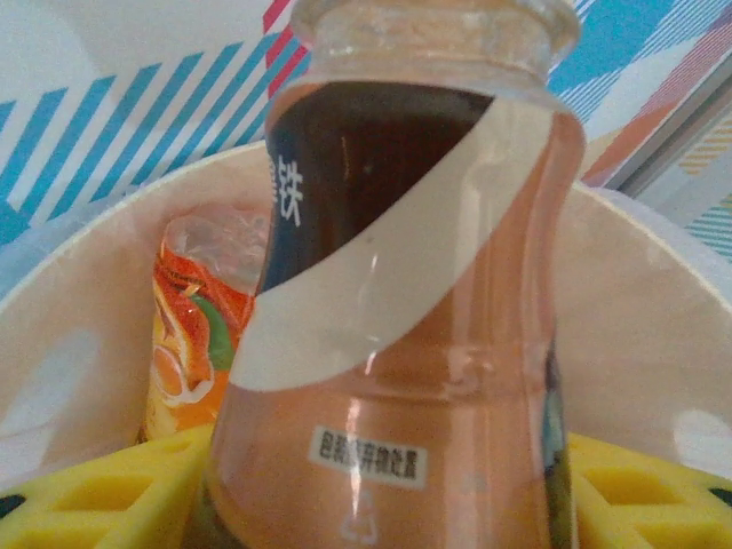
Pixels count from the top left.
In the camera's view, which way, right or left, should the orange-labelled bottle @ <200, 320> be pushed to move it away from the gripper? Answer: Left.
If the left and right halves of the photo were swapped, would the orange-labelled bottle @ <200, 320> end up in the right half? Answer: Yes.
